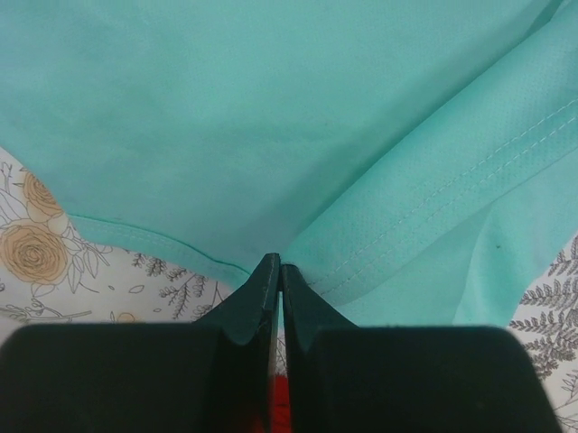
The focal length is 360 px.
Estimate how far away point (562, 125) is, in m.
0.134
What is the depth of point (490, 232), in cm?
16.8
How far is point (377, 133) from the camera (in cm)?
16.7
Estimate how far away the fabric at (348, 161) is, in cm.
17.9
